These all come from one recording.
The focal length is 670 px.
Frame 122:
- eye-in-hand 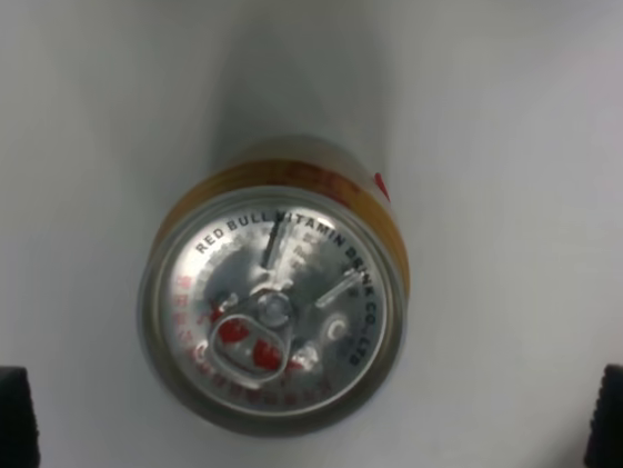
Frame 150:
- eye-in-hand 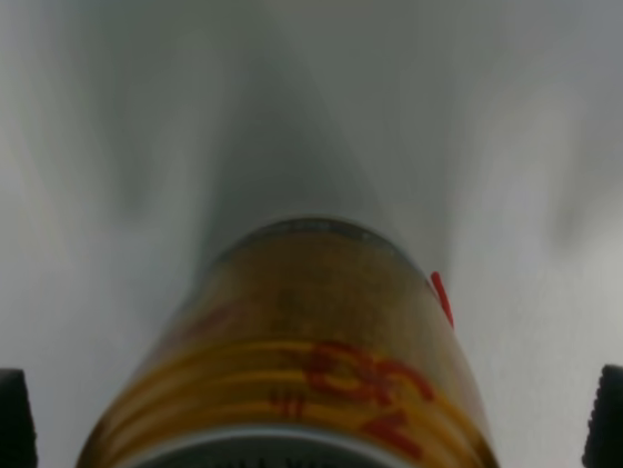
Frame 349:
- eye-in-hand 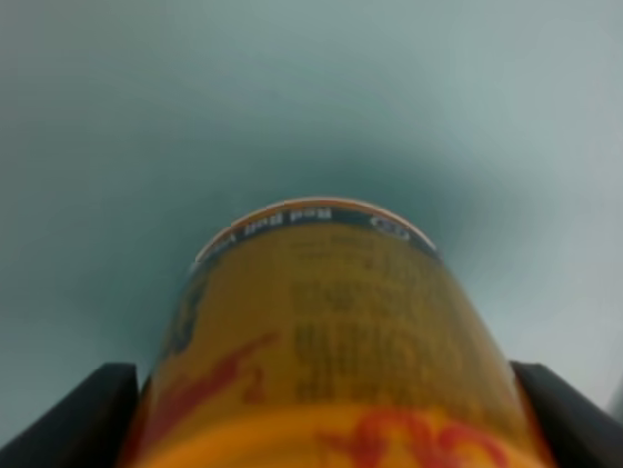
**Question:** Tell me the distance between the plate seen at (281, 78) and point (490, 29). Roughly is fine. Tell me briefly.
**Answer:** Estimated: 4 centimetres.

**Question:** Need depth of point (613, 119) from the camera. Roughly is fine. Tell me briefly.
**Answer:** Approximately 14 centimetres.

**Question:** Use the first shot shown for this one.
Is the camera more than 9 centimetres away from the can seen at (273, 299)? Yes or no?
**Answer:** Yes.

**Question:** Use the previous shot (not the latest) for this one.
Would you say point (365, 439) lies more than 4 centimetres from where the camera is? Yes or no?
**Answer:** Yes.

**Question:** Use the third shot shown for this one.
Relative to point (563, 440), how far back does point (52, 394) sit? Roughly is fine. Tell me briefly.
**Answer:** 6 centimetres behind.

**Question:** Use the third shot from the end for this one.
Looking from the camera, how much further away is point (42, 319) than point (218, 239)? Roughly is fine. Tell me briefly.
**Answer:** Estimated 10 centimetres.

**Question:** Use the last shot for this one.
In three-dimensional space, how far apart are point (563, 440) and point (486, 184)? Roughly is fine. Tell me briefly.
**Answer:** Best guess: 7 centimetres.

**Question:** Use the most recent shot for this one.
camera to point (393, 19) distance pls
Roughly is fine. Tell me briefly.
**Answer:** I'd say 14 centimetres.

